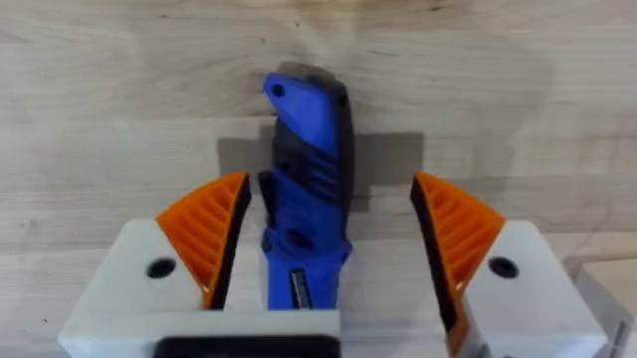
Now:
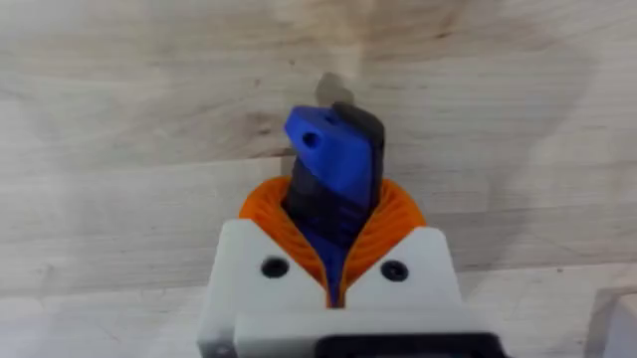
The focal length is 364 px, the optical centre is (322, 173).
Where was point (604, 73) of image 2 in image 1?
[577, 52]
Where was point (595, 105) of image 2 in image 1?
[568, 82]
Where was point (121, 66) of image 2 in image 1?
[129, 15]
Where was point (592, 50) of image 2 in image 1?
[568, 30]
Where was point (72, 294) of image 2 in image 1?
[56, 253]
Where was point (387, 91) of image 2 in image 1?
[384, 57]
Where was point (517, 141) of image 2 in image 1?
[498, 112]
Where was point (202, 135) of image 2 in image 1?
[204, 91]
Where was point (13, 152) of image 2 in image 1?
[7, 99]
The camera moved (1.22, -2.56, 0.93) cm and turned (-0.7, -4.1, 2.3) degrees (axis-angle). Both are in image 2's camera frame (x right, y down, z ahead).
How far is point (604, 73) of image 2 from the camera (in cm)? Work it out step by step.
In image 1: (577, 52)
Lens distortion: small
Corrected for the turn = (577, 52) rotated by (0.7, 4.1, -2.3) degrees = (614, 29)
Shift in y = 29 - 73 = -44 px
Pixels from centre = 29 - 173 = -144 px
Depth = (focal length * move down - pixels from centre * move ahead) / shift = (364 * (-2.56) - (-144) * 0.93) / (-44) = (-931.84 - (-133.92)) / (-44) = -797.92 / (-44) = 18.1 cm
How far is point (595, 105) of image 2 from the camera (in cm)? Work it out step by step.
In image 1: (568, 82)
Lens distortion: small
Corrected for the turn = (568, 82) rotated by (0.7, 4.1, -2.3) degrees = (605, 61)
Shift in y = 61 - 105 = -44 px
Pixels from centre = 61 - 173 = -112 px
Depth = (focal length * move down - pixels from centre * move ahead) / shift = (364 * (-2.56) - (-112) * 0.93) / (-44) = (-931.84 - (-104.16)) / (-44) = -827.68 / (-44) = 18.8 cm
